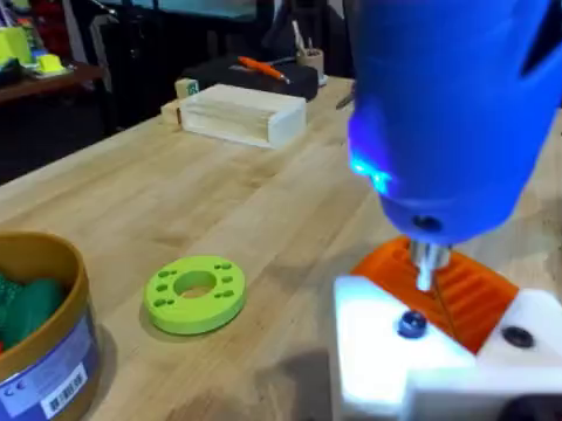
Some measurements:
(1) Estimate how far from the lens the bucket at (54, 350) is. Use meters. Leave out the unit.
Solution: 0.259
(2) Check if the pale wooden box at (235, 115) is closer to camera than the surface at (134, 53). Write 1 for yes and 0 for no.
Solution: 1
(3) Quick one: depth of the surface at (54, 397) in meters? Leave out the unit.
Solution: 0.270
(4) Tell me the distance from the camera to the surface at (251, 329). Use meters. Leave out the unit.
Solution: 0.370
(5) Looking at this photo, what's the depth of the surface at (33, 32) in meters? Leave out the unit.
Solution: 1.524
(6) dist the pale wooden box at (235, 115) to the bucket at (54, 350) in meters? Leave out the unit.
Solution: 0.511
